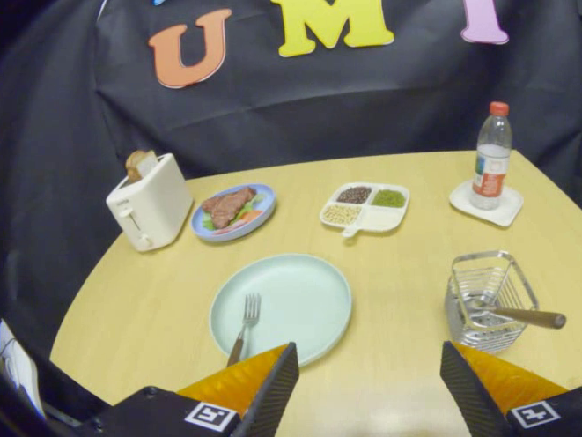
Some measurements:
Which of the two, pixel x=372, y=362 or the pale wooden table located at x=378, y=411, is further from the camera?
Pixel x=372, y=362.
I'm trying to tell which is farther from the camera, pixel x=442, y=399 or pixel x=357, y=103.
Pixel x=357, y=103.
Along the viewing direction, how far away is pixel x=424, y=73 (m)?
0.707 meters.
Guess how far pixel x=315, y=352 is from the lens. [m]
0.301 meters.
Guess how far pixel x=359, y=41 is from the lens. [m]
0.702 meters.
